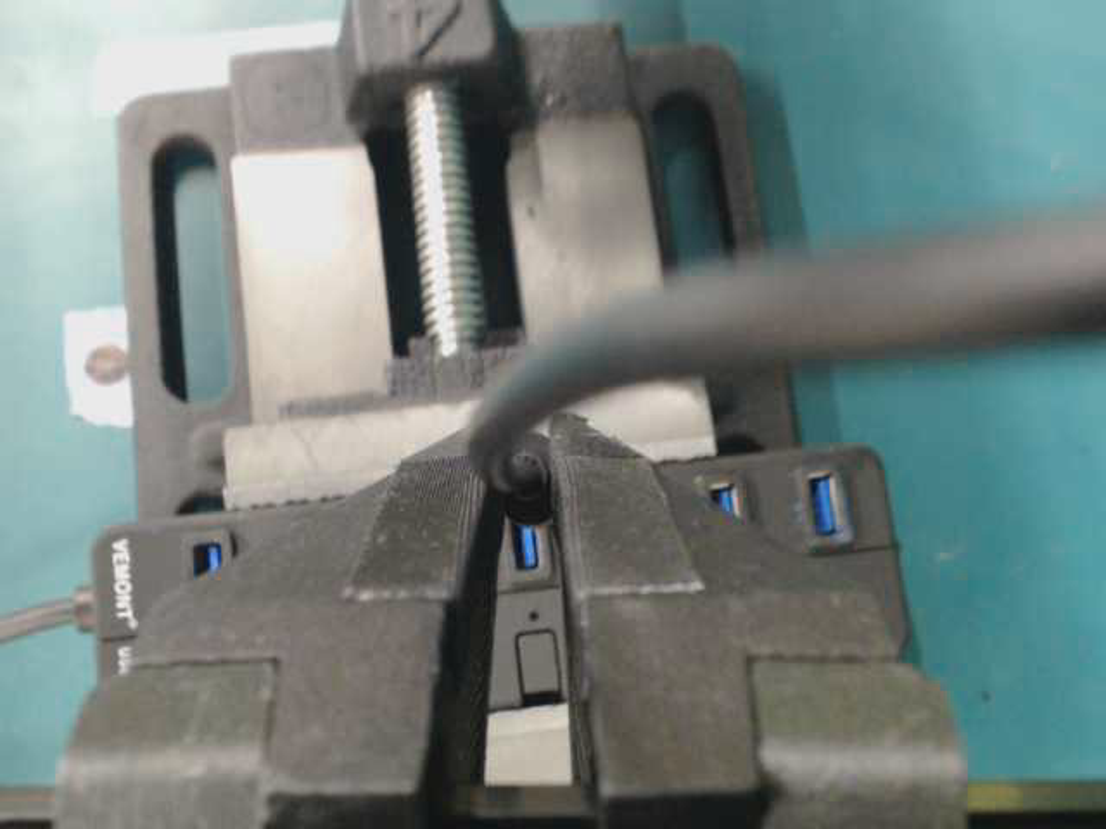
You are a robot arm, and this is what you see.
the bright threaded metal screw longest visible dimension (inches) ... 2.4
width across the bright threaded metal screw (inches) ... 0.5
